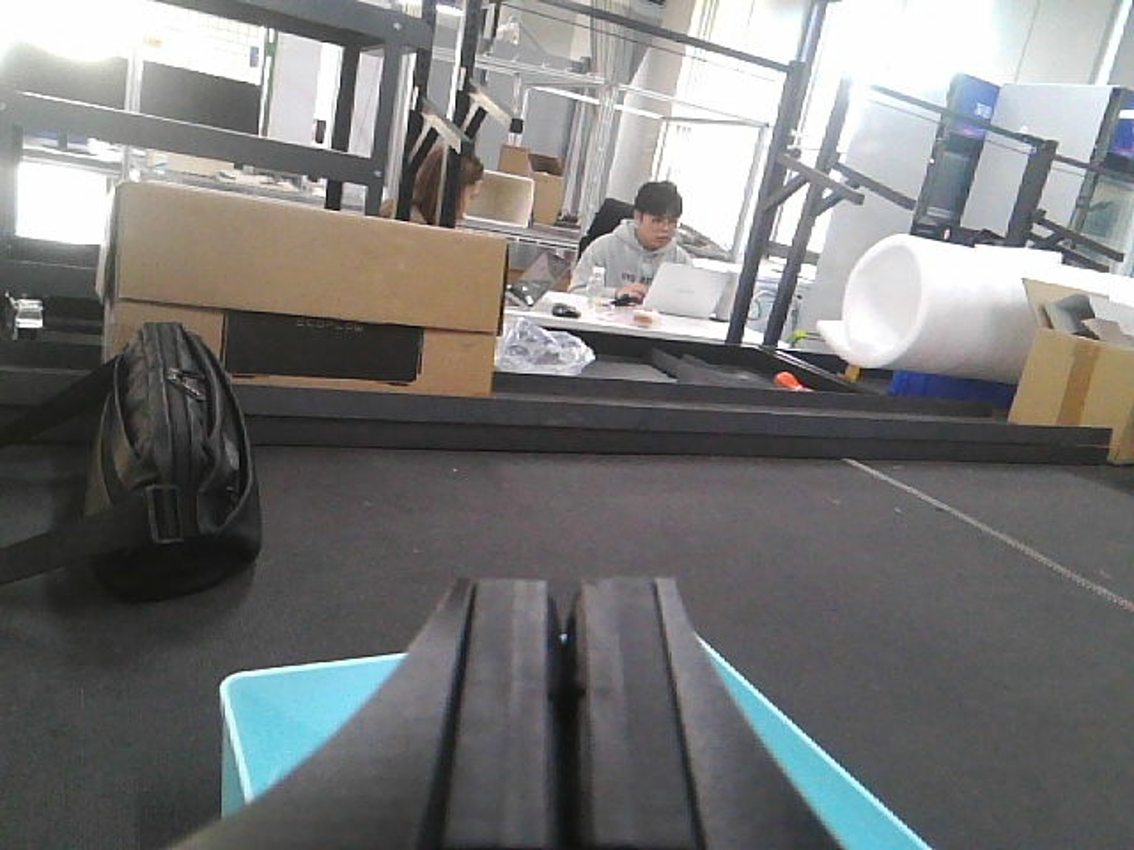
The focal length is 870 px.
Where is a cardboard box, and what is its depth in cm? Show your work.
Position in the image: (309, 296)
Edge pixels: (102, 265), (497, 329)
Apparent size = √((497 - 102)² + (329 - 265)²) = 400 px
Physical size ≈ 47.7 cm
Distance = focal length × physical size / apparent size = 870 × 47.7 / 400 = 103.7 cm
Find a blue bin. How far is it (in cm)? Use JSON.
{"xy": [280, 712], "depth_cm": 47.8}
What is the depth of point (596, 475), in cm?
114.1
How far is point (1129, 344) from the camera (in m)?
1.86
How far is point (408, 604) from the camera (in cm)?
74.0
